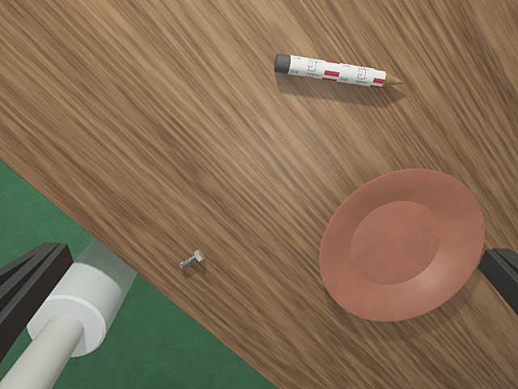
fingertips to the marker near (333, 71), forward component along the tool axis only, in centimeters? 27.1 cm
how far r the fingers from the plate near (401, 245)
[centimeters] 36.4 cm
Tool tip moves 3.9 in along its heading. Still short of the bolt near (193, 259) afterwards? Yes
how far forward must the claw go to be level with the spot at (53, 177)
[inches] 9.5 in
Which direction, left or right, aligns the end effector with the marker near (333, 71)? Right
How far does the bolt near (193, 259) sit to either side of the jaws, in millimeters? Left 84 mm
